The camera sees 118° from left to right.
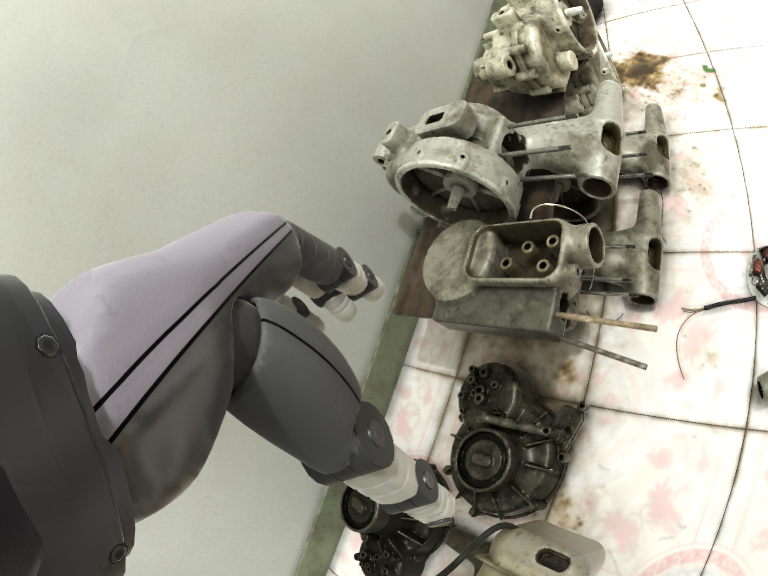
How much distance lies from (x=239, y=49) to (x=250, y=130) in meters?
0.19

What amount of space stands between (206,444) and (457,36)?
1.41m

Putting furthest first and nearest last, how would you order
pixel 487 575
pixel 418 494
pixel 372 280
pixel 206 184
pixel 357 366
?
pixel 357 366 > pixel 206 184 > pixel 487 575 > pixel 372 280 > pixel 418 494

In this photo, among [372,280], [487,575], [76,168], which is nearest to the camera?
[372,280]

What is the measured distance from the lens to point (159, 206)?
0.56m

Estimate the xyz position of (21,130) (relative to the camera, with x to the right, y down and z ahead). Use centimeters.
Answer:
(-62.0, -26.9, 37.6)

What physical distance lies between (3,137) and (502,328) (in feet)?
2.85

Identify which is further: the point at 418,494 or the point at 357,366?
the point at 357,366

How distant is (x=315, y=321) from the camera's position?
0.678 ft

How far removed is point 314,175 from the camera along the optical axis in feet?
2.51

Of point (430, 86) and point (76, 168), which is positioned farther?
point (430, 86)

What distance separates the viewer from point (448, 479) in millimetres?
693

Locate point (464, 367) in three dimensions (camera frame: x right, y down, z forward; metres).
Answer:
(0.177, 0.175, 0.794)

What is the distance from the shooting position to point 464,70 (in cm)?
110.6

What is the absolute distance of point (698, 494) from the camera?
353 millimetres

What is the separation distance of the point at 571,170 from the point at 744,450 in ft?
1.68

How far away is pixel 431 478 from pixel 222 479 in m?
0.70

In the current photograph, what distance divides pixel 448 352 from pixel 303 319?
791 millimetres

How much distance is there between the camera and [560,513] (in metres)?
0.50

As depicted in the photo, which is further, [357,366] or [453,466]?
[357,366]

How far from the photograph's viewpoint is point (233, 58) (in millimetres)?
625

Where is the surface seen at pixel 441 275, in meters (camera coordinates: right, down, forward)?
(0.090, -0.019, 0.574)

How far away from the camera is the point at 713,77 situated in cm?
53.7
